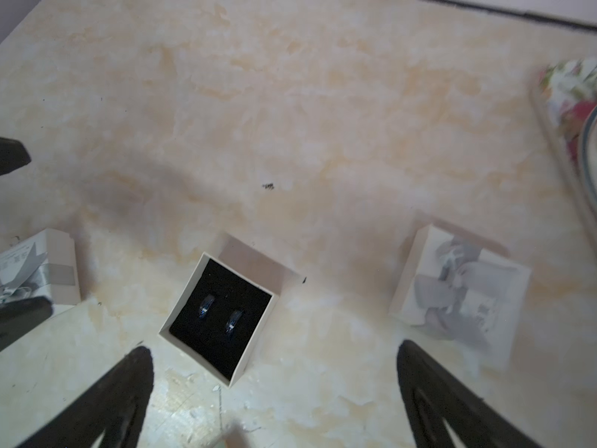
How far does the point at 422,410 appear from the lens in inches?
3.57

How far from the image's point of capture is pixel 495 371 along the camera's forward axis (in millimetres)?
215

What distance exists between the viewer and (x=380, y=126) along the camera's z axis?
0.278 metres

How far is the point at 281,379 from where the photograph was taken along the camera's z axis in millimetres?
217

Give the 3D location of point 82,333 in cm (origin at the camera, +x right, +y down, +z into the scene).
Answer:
(-21.6, 10.2, 23.2)

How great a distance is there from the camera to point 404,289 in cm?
21.9

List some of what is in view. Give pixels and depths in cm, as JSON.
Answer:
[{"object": "ribboned white box", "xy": [41, 271], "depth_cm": 21.2}]

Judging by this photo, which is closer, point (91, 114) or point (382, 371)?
point (382, 371)

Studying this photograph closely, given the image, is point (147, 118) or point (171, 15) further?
point (171, 15)

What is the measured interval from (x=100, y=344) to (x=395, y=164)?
1.104ft

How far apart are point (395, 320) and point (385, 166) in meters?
0.138

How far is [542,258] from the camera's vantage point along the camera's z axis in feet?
0.775

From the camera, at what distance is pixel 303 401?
8.36 inches

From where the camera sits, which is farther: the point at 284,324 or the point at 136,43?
the point at 136,43

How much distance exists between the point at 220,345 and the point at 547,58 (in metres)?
0.428

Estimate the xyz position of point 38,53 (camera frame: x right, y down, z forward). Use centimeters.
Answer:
(-41.2, -25.2, 34.8)

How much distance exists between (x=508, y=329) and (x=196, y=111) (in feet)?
1.172

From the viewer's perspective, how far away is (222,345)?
0.204 m
